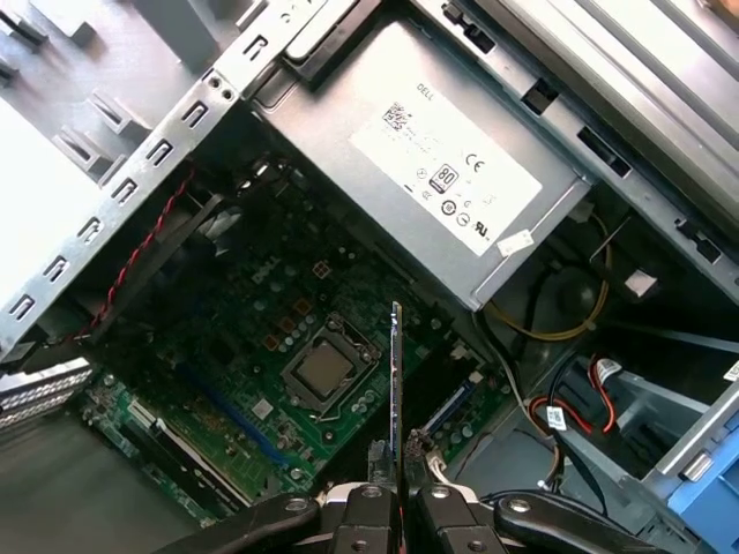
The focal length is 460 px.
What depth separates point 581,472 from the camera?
282mm

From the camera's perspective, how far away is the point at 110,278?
8.34 inches

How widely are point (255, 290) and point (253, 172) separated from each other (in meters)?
0.091

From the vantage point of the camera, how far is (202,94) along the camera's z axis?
0.626ft

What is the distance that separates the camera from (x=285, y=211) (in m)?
0.345

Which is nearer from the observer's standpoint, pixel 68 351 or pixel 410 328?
pixel 68 351

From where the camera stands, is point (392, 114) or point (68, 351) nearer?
point (392, 114)

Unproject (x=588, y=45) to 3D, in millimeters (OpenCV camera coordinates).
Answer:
(172, -186, 354)

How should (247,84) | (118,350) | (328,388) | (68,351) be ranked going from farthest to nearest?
(328,388) > (118,350) > (68,351) > (247,84)

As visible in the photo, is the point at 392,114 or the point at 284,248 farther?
the point at 284,248

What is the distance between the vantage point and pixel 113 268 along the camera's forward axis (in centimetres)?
20.9

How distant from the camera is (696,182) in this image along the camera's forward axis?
7.40 inches

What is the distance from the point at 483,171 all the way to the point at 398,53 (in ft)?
0.212

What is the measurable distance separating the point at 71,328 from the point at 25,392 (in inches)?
3.72

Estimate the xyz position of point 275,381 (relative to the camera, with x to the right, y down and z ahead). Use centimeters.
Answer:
(-7.1, 7.5, 35.0)

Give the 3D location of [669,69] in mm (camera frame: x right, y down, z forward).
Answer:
(236, -167, 354)

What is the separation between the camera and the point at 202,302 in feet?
1.150

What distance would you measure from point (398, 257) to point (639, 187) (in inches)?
7.00

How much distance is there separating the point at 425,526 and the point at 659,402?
0.211m

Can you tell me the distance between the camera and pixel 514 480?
36.2 centimetres

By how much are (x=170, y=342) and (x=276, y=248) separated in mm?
109

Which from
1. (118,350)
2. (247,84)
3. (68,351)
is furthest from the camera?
(118,350)

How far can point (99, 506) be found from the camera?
0.994 ft
